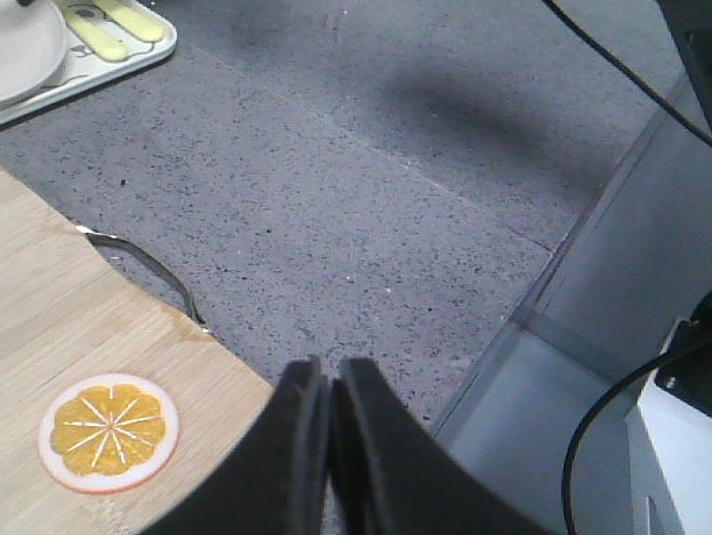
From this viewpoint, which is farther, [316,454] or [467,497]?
[316,454]

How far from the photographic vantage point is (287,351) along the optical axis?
0.361 meters

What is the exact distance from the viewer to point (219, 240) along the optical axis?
406 mm

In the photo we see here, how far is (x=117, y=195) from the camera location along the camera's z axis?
1.367 feet

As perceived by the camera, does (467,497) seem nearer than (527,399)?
Yes

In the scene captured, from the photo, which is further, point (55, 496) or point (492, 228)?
point (492, 228)

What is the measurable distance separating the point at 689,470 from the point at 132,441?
0.392m

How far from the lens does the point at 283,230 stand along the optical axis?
421mm

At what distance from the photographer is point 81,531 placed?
26.6cm

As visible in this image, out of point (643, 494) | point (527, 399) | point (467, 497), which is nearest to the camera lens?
point (467, 497)

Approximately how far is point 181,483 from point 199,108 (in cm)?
29.8

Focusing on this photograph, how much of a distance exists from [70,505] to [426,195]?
0.974ft

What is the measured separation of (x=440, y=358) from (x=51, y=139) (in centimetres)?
29.3

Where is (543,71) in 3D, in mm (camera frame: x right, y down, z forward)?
(171, -179, 616)

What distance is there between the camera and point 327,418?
0.118m

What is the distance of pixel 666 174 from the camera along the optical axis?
1084mm

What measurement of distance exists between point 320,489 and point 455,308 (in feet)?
1.017

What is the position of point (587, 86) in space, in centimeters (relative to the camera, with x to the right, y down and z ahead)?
(20.8, -16.3, 61.0)

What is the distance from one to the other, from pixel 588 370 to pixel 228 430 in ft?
4.203

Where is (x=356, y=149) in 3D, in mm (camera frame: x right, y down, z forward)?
(0, -88, 491)

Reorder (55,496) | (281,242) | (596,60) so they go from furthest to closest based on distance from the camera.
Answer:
(596,60)
(281,242)
(55,496)

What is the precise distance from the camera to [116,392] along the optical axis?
0.305 m

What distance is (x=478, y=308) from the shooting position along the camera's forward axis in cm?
40.6
